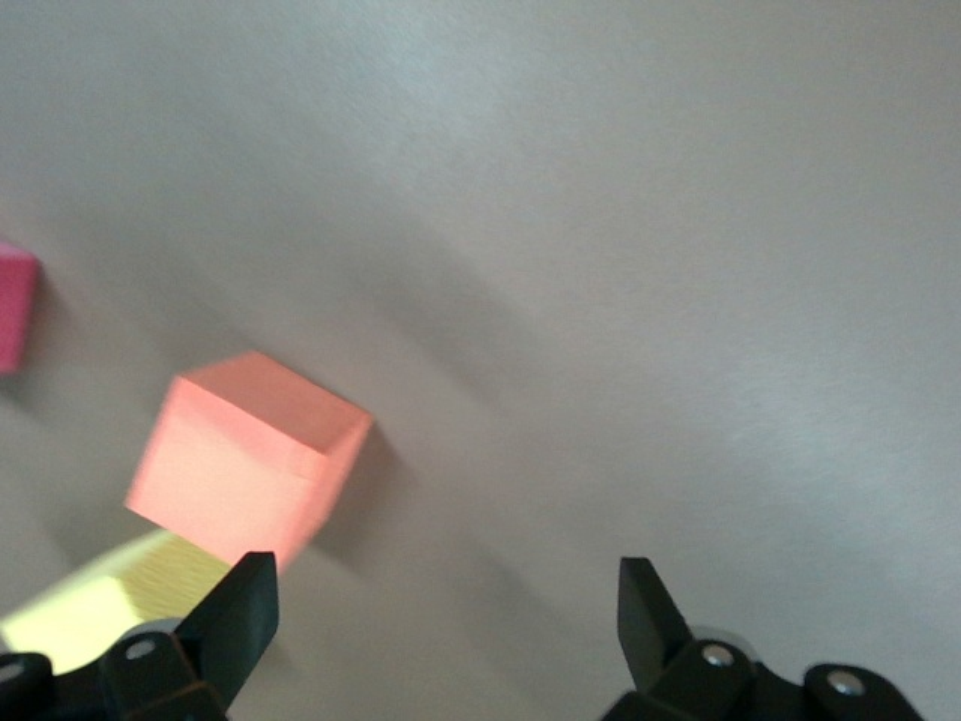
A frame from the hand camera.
**Question:** The gripper needs to line up with the orange block located at column 251, row 449; what side-to-side move does that take?
**Answer:** 8cm to the left, approximately.

**Question:** What's the left-right, up-down, front-back correction to get the jaws on the pink block located at column 18, row 263?
**Answer:** 21cm to the left, 10cm up and 11cm forward, gripper frame.

**Question:** vertical offset of the orange block located at column 251, row 449 from the tool axis in the end effector's frame?
**Answer:** Go 3cm up.

**Question:** What is the forward (approach-axis) distance from the jaw tips to the orange block located at column 251, row 449?
**Answer:** Roughly 5cm ahead of the tips.

